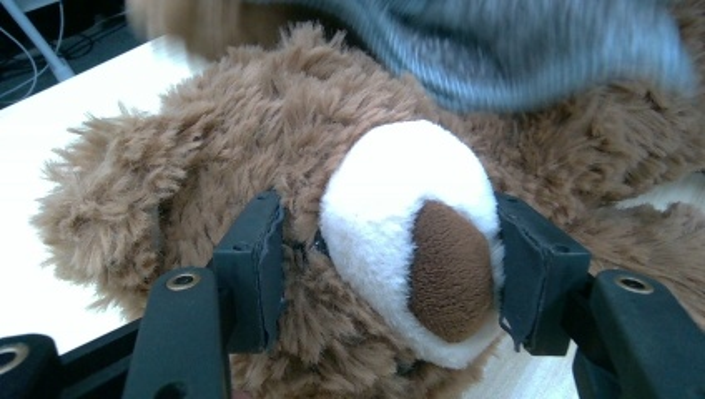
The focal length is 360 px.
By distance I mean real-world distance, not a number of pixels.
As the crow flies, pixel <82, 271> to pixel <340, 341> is 56 mm.
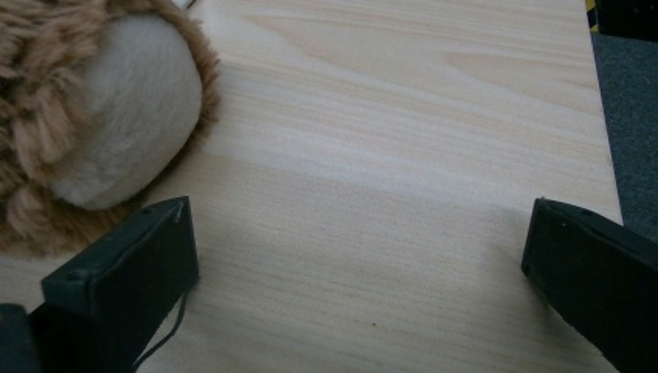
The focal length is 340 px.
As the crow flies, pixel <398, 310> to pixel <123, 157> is 81 mm.
